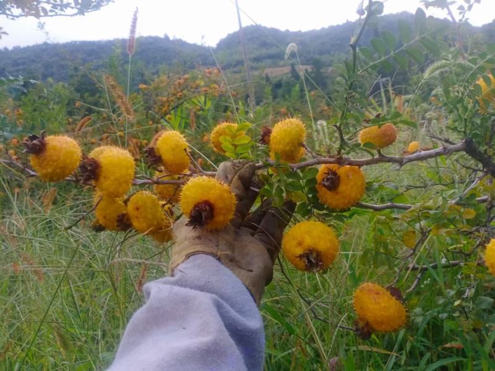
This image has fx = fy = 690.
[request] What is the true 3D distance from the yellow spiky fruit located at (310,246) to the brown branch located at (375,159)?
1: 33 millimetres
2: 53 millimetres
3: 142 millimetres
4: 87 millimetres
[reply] 4
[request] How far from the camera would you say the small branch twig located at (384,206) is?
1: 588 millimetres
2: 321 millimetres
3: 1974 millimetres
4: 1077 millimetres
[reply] 1
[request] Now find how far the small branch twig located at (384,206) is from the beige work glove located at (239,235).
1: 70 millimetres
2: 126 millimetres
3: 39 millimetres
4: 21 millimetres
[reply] 2
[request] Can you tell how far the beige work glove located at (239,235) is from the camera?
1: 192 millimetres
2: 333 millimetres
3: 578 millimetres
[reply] 3
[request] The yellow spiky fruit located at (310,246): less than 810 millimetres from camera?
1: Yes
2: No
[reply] 1
